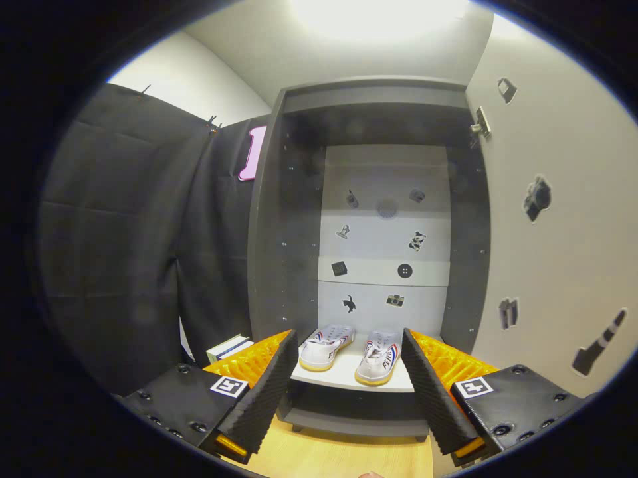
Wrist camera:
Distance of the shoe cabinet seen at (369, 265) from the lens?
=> The camera depth at the shoe cabinet seen at (369, 265) is 54.0 centimetres.
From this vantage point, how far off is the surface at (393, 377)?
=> Measured from the camera, the surface at (393, 377) is 29.3 centimetres away.
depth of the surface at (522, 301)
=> From the lens, the surface at (522, 301) is about 13.8 centimetres away.
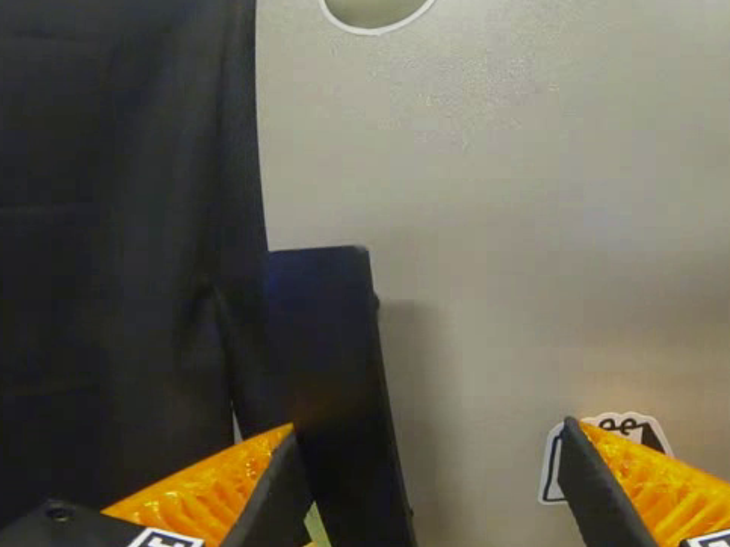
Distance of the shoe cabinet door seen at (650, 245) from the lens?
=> The camera depth at the shoe cabinet door seen at (650, 245) is 13.0 centimetres.
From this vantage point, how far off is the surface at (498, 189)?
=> Measured from the camera, the surface at (498, 189) is 14.6 centimetres away.
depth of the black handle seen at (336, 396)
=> From the lens, the black handle seen at (336, 396) is about 13.9 centimetres away.
